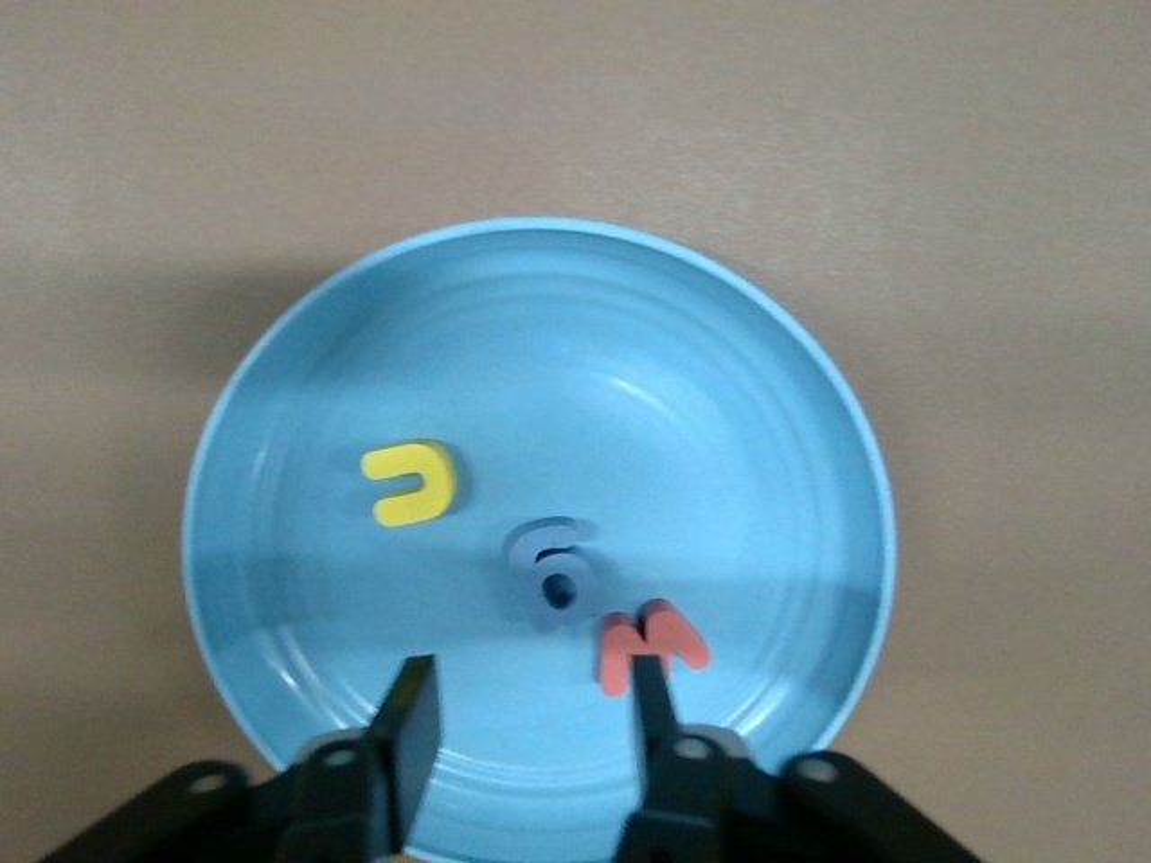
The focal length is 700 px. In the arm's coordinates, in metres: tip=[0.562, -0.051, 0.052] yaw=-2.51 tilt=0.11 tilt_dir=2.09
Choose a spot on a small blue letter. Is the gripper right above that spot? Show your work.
Small blue letter: pixel (554, 570)
Where the gripper would land: (544, 598)
Offset right in the picture: about 0.004 m
Offset up in the picture: about 0.008 m
Picture right, in the arm's axes = (cos(yaw), sin(yaw)) = (cos(-2.51), sin(-2.51)) = (-0.807, -0.590)
Picture up, in the arm's axes = (-sin(yaw), cos(yaw)) = (0.590, -0.807)
Move = offset right * picture right + offset up * picture up = 0.004 * (-0.807, -0.590) + 0.008 * (0.590, -0.807) = (0.001, -0.009) m
New position = tip + move = (0.562, -0.051) + (0.001, -0.009) = (0.563, -0.060) m
Distance to move = sqrt(0.001^2 + (-0.009)^2) = 0.009 m
Lined up (within 0.02 m)? 0.009 < 0.02, so yes
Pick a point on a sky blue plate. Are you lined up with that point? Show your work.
Sky blue plate: pixel (720, 414)
Where the gripper would land: (544, 598)
Offset right in the picture: about 0.052 m
Offset up in the picture: about 0.055 m
Picture right, in the arm's axes = (cos(yaw), sin(yaw)) = (cos(-2.51), sin(-2.51)) = (-0.807, -0.590)
Picture up, in the arm's axes = (-sin(yaw), cos(yaw)) = (0.590, -0.807)
Move = offset right * picture right + offset up * picture up = 0.052 * (-0.807, -0.590) + 0.055 * (0.590, -0.807) = (-0.010, -0.075) m
New position = tip + move = (0.562, -0.051) + (-0.010, -0.075) = (0.552, -0.126) m
Distance to move = sqrt((-0.010)^2 + (-0.075)^2) = 0.076 m
Lined up (within 0.02 m)? 0.076 >= 0.02, so no
